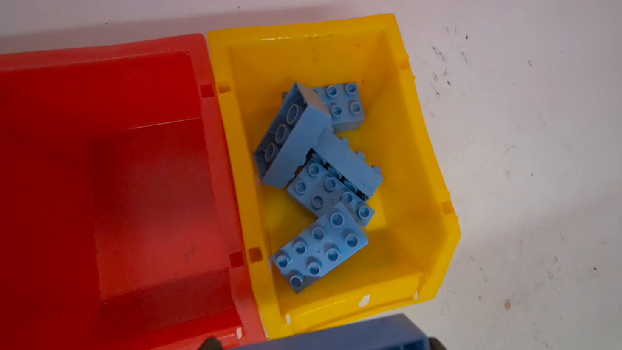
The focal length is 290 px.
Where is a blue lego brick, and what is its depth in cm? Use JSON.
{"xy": [300, 123], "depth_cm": 18.3}
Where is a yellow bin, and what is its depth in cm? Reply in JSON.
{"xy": [252, 74], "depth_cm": 19.4}
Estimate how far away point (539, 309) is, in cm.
25.1
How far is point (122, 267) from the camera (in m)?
0.204
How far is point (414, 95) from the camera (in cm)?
18.0
